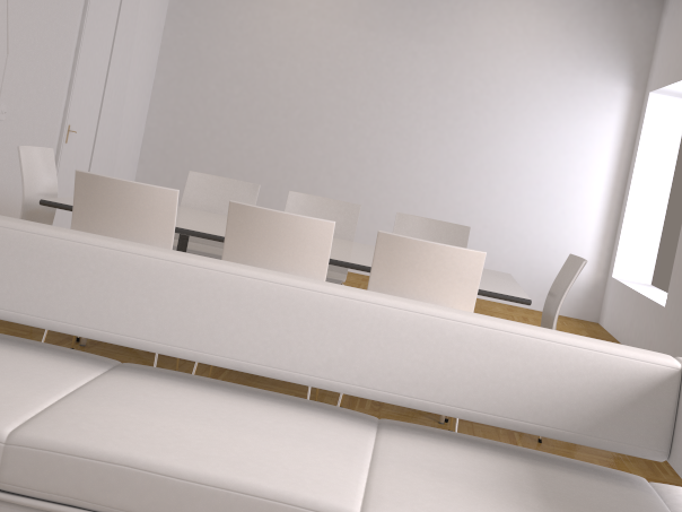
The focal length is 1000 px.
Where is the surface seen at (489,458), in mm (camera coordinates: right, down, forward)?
(380, 515, 2603)

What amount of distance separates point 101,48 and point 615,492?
7.41 metres

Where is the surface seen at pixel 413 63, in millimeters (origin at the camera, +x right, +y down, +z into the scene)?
(777, -2047, 10564)

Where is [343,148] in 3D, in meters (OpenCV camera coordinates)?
(0.03, -1.15, 10.70)

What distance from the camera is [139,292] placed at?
8.91ft

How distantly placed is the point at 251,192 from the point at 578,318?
17.6 ft

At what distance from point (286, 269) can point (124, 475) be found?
2357mm

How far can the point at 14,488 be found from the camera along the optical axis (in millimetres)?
2118

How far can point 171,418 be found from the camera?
2386 mm

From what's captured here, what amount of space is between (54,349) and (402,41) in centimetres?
826

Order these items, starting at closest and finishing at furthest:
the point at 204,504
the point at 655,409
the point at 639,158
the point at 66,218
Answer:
the point at 204,504, the point at 655,409, the point at 66,218, the point at 639,158

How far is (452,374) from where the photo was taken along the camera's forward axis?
265 cm

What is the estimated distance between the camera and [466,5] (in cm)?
1046

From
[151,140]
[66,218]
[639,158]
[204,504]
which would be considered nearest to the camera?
[204,504]

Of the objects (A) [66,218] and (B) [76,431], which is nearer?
(B) [76,431]

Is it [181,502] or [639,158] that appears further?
[639,158]

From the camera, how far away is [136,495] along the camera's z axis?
209cm

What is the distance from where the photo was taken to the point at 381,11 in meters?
10.5

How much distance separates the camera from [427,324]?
8.76 ft

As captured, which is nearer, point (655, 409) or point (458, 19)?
point (655, 409)

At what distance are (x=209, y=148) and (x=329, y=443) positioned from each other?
8.66 meters

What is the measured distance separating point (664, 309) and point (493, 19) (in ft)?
12.8

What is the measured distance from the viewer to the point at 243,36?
35.1 ft
